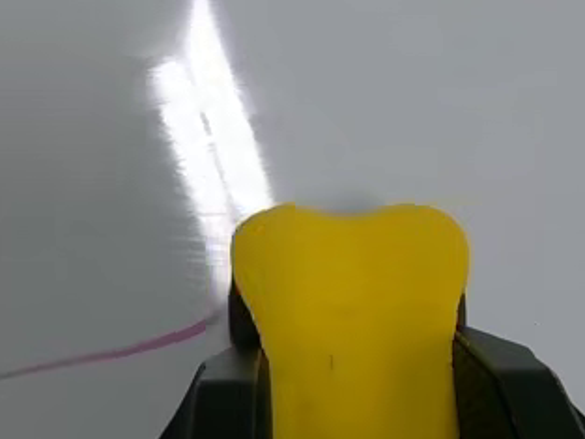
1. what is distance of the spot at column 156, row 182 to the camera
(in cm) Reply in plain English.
Roughly 12.7cm.
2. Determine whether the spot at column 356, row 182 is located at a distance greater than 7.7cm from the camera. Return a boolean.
True
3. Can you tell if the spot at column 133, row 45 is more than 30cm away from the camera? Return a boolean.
False
